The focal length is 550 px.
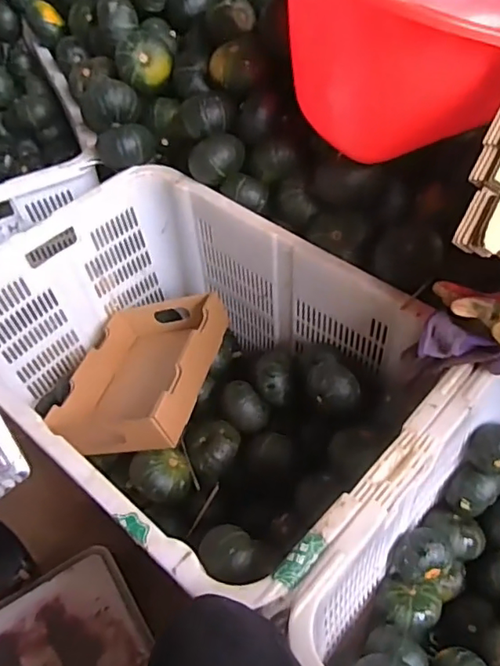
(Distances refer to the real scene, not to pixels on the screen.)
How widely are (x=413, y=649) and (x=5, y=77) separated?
4.522 feet

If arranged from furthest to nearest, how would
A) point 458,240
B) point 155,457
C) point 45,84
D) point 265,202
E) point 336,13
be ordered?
point 45,84 → point 265,202 → point 155,457 → point 336,13 → point 458,240

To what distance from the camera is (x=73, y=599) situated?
757mm

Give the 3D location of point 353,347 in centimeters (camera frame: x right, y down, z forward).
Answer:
(16.3, 2.5, 86.2)

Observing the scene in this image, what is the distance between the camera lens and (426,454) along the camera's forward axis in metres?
0.596

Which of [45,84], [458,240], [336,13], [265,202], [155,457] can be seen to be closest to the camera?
[458,240]

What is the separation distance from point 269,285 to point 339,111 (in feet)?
0.945

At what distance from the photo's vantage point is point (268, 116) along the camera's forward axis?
2.937 feet

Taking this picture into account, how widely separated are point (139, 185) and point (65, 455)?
526 millimetres

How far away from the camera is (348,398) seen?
0.776 m

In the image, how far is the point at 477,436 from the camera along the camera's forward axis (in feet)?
2.350

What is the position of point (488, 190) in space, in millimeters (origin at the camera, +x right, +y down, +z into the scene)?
(222, -130, 516)

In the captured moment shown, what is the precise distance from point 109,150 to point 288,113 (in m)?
0.300

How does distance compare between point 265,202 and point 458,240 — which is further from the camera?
point 265,202

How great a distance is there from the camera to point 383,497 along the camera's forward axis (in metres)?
0.560

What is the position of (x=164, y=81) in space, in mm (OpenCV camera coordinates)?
(-142, -421, 987)

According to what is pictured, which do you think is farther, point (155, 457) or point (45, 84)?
point (45, 84)

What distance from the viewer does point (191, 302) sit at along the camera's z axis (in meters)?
1.043

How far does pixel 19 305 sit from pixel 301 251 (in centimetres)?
46.4

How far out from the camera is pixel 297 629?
48.4 cm

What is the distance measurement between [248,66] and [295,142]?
0.457 feet

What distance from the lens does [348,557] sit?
1.716ft

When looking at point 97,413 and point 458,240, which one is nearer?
point 458,240
